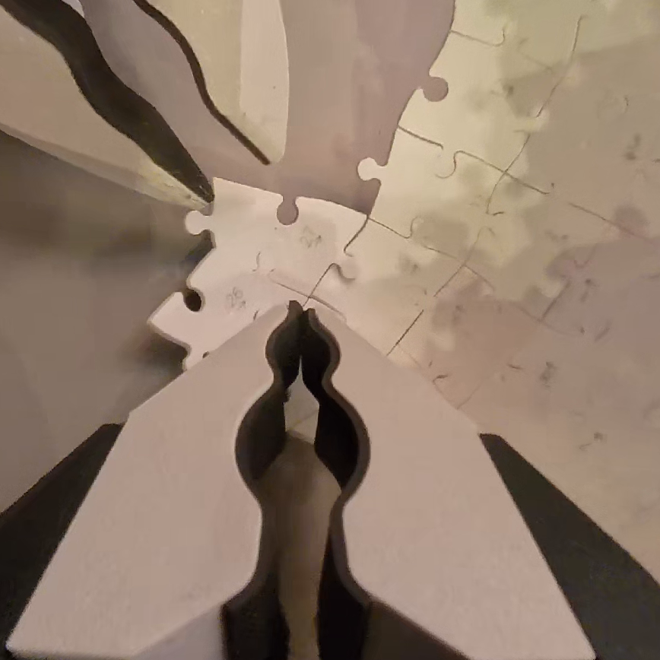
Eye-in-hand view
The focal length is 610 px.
Question: Camera-to-spot at column 323, row 17 range?
Answer: Roughly 18.6cm.

Question: the depth at the spot at column 346, row 517?
Answer: Roughly 7.9cm.

Question: Calculate the distance from the spot at column 170, row 414 to the spot at column 590, row 654.
Answer: Roughly 6.6cm.

Question: The spot at column 170, row 414 or the spot at column 7, row 280: which one is farther away from the camera?
Answer: The spot at column 7, row 280.

Question: How far back from the lens is the spot at column 354, row 415?
Answer: Roughly 9.8cm.

Question: Between the spot at column 113, row 410 and the spot at column 590, row 654, which is at greater depth?
Answer: The spot at column 113, row 410.

